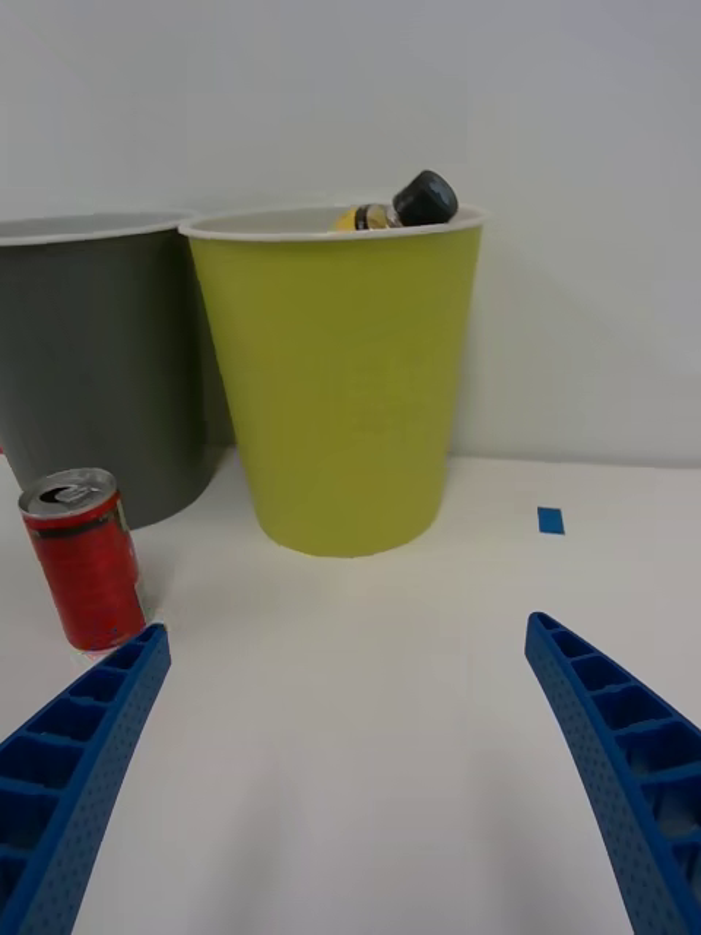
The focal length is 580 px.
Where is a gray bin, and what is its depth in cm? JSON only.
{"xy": [91, 365], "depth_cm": 39.2}
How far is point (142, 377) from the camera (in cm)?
41.6
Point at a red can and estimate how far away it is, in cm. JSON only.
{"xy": [85, 557], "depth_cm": 31.8}
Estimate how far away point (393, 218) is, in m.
0.334
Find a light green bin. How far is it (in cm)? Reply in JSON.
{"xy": [343, 380], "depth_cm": 35.2}
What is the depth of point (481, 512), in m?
0.481
